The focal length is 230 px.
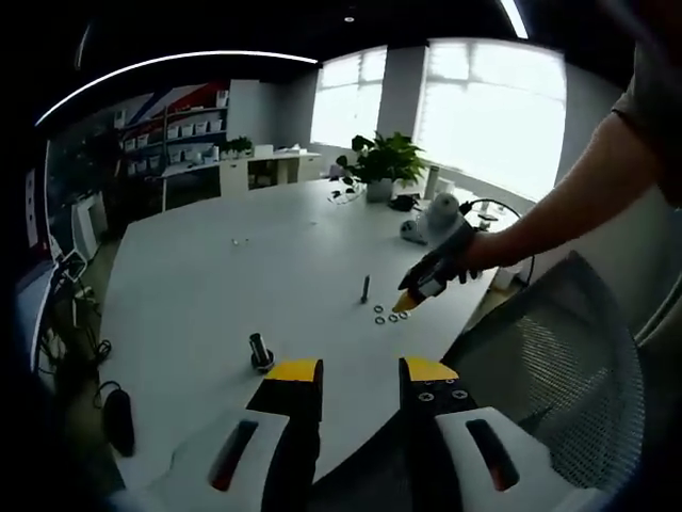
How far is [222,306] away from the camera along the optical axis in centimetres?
37.6

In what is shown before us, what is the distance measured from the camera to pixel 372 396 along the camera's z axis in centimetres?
27.2

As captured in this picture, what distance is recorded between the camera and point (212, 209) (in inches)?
32.27

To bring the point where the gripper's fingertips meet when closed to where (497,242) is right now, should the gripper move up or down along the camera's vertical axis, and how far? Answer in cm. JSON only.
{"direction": "up", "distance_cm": 7.2}

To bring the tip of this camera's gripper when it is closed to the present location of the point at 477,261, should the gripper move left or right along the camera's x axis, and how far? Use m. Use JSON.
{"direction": "right", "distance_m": 0.168}

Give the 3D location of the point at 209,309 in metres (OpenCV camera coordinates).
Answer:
(-0.291, 0.099, 0.361)

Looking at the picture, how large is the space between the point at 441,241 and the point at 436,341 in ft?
0.62

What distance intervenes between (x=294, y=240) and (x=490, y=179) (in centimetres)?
232.9

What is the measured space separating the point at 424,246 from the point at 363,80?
359.7 centimetres

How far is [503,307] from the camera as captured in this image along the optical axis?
31.7 cm

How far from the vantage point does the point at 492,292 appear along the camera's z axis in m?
1.90

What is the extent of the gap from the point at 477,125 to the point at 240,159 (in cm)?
301.0

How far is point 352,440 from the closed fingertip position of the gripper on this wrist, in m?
0.19

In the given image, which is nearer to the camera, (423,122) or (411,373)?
(411,373)

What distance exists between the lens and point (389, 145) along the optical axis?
0.97 metres

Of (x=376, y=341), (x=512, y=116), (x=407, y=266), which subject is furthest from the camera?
(x=512, y=116)

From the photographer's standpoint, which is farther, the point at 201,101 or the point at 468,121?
the point at 201,101

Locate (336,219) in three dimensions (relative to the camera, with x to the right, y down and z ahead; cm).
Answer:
(-8.3, -14.6, 81.9)

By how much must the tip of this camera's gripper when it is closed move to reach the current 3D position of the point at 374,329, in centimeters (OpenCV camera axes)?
(3.1, 7.3, 26.2)

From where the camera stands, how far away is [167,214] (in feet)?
2.45

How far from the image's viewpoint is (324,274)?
513mm

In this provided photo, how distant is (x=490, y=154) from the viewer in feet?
6.46

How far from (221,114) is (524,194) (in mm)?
6137

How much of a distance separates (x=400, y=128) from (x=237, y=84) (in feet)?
15.04

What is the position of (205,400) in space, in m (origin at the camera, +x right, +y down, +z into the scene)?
(-0.214, 0.197, 0.213)

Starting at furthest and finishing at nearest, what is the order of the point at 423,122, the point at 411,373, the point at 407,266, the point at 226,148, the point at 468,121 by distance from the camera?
1. the point at 226,148
2. the point at 423,122
3. the point at 468,121
4. the point at 407,266
5. the point at 411,373

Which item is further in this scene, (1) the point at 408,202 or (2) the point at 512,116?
(2) the point at 512,116
